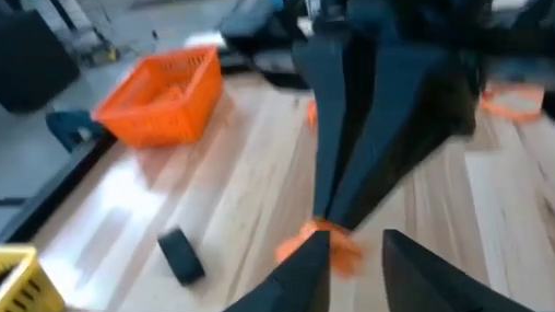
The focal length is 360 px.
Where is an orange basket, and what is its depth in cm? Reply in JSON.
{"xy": [156, 110], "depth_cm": 37.1}
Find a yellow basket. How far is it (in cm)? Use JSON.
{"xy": [25, 301], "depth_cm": 24.0}
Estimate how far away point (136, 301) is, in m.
0.268
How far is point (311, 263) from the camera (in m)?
0.081
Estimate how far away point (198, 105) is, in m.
0.409
